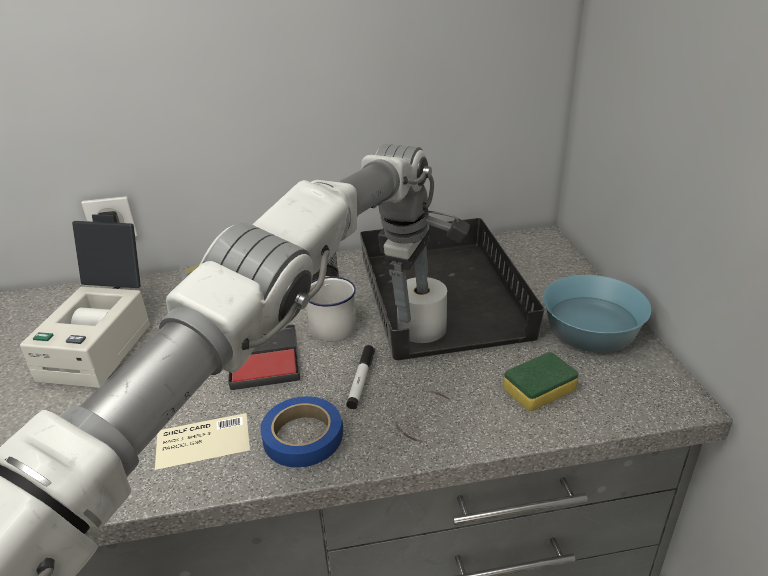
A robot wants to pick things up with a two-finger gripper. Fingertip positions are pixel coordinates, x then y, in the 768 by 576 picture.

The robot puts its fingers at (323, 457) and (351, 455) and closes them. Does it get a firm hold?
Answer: No

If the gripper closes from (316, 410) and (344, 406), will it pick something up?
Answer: No

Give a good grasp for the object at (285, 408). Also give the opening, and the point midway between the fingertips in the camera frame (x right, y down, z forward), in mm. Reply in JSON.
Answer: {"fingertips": [[320, 431], [349, 425]], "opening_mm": 42, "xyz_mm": [-70, 199, 900]}

